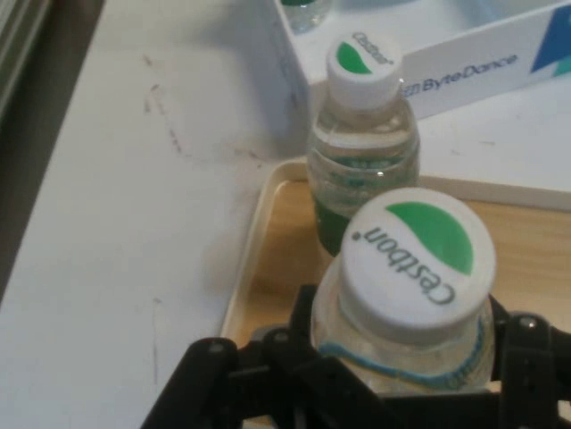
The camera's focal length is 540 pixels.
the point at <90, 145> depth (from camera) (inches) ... 18
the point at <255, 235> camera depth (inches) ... 15
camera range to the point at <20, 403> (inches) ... 14
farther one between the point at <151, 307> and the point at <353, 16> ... point at <353, 16>
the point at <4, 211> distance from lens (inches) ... 18
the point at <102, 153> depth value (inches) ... 18
